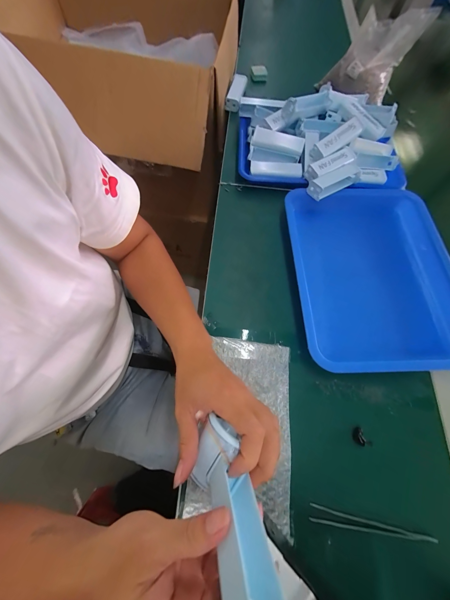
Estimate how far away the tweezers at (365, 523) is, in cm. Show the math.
Opposite edges: (311, 507), (437, 543)
Physical span across the line of sight ≈ 15.2 cm
Apparent span = √((437 - 311)² + (543 - 507)²) = 131 px
Focal length ≈ 230 px
Depth = focal length · physical span / apparent span = 230 · 15.2 / 131 = 26.7 cm
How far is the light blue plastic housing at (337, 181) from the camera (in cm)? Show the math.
Opposite edges: (307, 193), (359, 168)
Physical span across the line of sight ≈ 10.6 cm
Apparent span = √((359 - 307)² + (193 - 168)²) = 58 px
Depth = focal length · physical span / apparent span = 230 · 10.6 / 58 = 42.0 cm
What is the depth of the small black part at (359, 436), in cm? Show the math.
Opposite edges: (355, 427), (363, 447)
Physical span across the line of sight ≈ 2.9 cm
Apparent span = √((363 - 355)² + (447 - 427)²) = 22 px
Depth = focal length · physical span / apparent span = 230 · 2.9 / 22 = 30.3 cm
